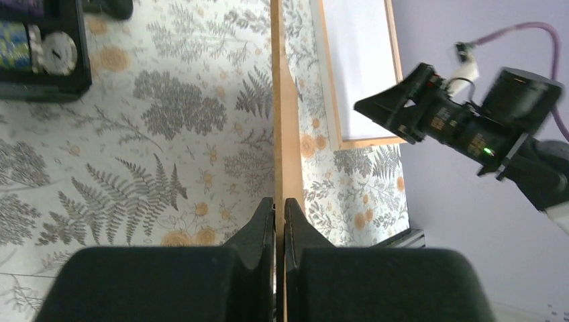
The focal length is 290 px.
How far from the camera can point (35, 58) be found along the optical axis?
242 millimetres

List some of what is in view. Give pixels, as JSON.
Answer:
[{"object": "board", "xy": [292, 134]}]

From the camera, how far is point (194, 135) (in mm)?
396

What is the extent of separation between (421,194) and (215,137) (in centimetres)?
66.6

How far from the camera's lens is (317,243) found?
8.6 centimetres

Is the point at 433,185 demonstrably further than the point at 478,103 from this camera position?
Yes

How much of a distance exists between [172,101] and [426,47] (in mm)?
721

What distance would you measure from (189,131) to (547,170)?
1.423 feet

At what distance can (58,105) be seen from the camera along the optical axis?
0.978 ft

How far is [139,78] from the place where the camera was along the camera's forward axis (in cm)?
35.4

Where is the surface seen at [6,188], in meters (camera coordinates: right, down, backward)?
(-0.261, 0.022, -0.266)

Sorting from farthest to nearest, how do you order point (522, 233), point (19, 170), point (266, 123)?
point (522, 233)
point (266, 123)
point (19, 170)

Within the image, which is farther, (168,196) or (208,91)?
(208,91)

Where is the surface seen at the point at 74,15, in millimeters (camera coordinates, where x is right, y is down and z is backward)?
(-200, -141, -269)

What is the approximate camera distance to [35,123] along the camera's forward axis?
28.4cm

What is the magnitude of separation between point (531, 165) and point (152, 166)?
0.448 meters

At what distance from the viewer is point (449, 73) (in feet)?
2.499

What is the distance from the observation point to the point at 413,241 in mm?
796
